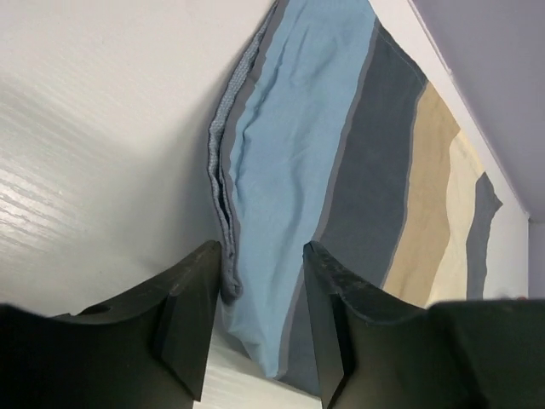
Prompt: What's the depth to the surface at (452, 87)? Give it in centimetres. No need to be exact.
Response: 57 cm

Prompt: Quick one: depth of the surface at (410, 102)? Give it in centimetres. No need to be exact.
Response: 42 cm

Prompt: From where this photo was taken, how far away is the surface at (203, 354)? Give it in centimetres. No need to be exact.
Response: 12 cm

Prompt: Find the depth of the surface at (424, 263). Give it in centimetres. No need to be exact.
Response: 40 cm

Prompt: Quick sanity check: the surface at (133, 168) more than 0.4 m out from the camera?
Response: no

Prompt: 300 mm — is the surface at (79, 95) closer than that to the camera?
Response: yes

